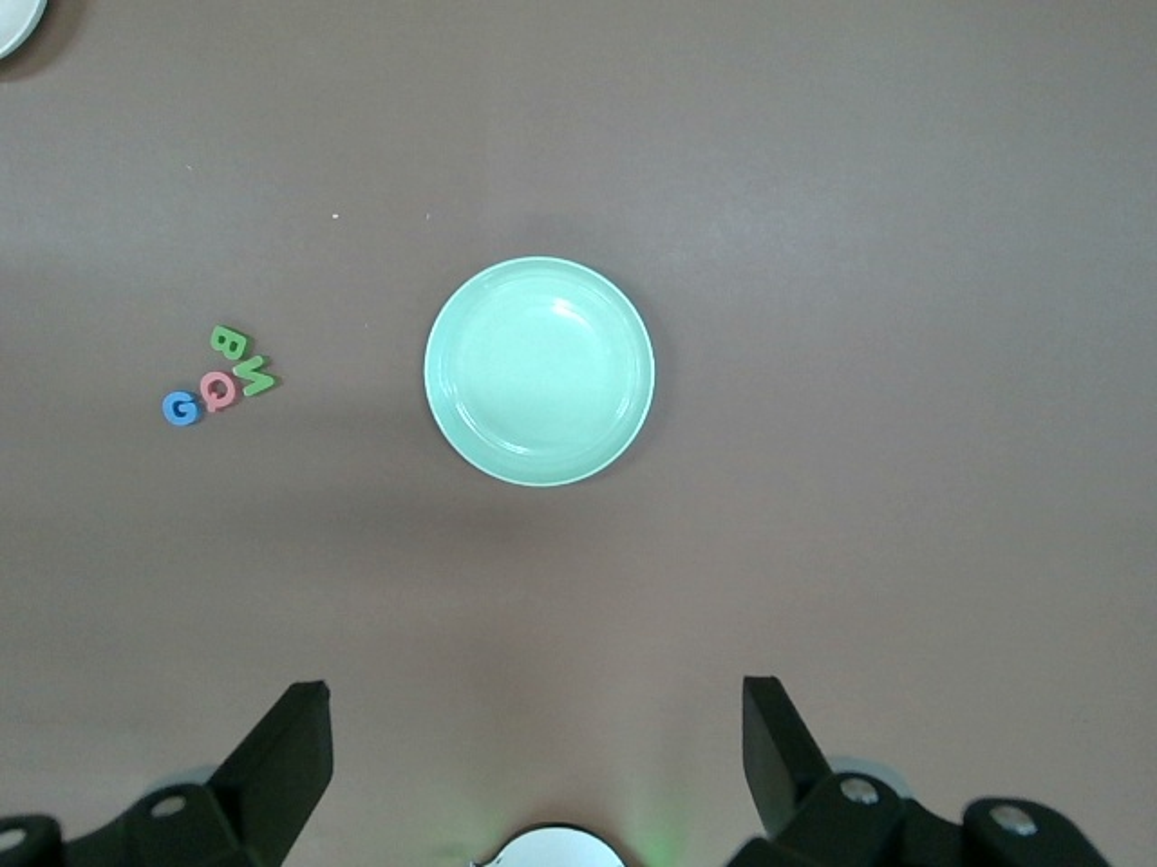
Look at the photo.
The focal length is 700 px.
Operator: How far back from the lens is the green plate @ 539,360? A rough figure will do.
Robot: 62 centimeters
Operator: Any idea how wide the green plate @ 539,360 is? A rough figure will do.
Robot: 20 centimeters
